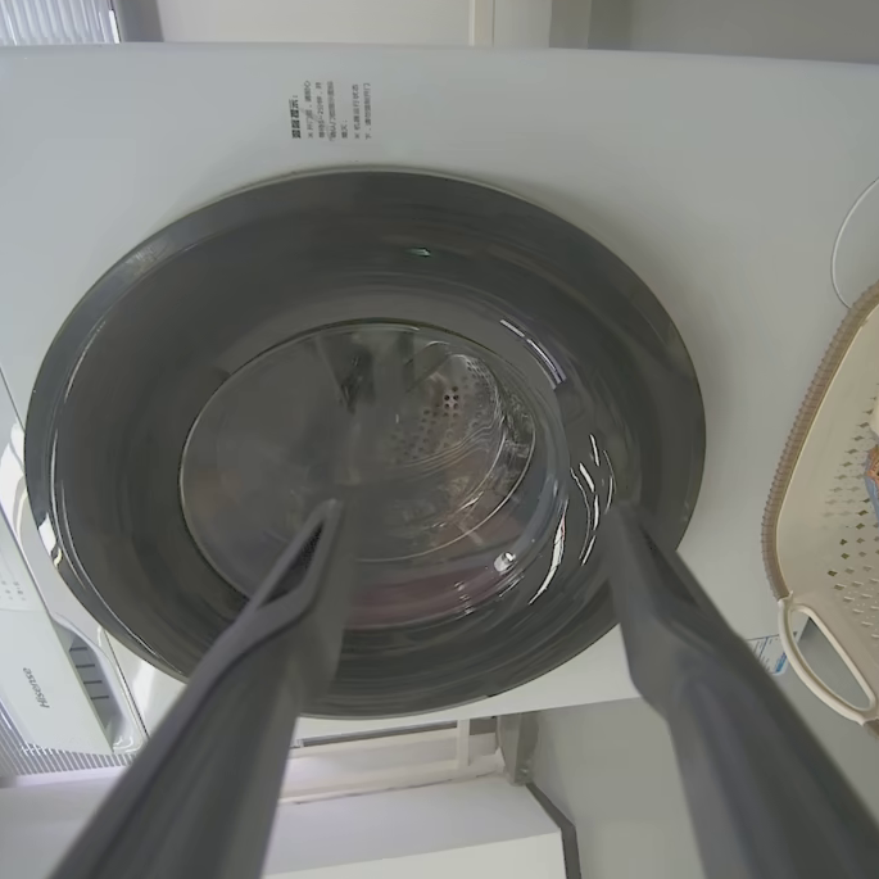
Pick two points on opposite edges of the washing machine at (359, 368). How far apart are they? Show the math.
Actual size ≈ 52.8 cm
Edges: (351, 47), (369, 727)
Apparent size = √((369 - 351)² + (727 - 47)²) = 680 px
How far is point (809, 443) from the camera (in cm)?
50.1
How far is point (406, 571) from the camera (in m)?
0.587
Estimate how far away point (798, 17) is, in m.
0.655
